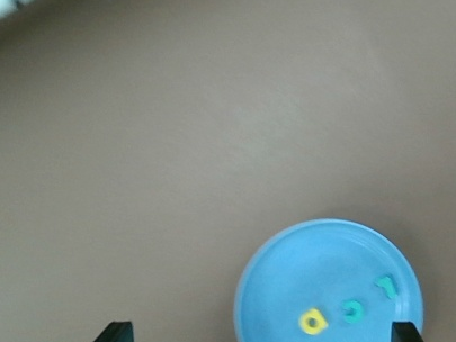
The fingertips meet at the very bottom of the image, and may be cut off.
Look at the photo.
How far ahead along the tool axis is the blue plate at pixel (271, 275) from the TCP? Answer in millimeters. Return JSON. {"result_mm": 308}
